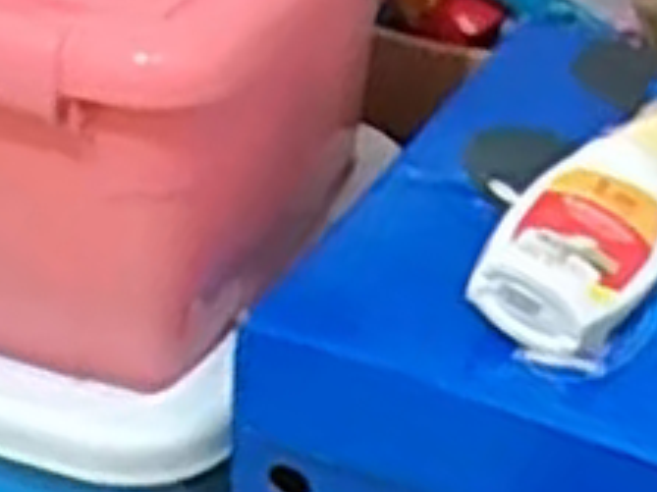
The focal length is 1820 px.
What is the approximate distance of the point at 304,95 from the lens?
0.751 metres

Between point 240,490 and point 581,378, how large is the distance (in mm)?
146

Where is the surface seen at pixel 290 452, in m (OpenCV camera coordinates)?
(-0.015, 0.079, 0.701)

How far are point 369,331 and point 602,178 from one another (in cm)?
10.8

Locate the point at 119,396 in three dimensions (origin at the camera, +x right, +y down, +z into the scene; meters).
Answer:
(-0.084, 0.061, 0.729)

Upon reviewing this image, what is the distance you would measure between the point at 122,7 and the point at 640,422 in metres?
0.234

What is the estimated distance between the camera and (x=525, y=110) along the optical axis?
811mm

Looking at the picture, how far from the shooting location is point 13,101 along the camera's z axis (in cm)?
64.0

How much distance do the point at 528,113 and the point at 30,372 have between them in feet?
0.814

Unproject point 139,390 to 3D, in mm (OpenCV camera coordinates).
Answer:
(-77, 59, 736)

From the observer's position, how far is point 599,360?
26.03 inches

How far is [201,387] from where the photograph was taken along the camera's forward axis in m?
0.724

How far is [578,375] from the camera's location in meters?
0.659

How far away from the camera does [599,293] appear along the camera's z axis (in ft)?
2.143

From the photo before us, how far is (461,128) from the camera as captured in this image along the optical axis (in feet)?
2.597

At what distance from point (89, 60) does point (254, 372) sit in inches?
5.33

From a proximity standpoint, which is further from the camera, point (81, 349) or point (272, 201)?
point (272, 201)

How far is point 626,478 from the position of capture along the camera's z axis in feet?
2.105

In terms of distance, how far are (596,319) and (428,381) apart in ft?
0.215
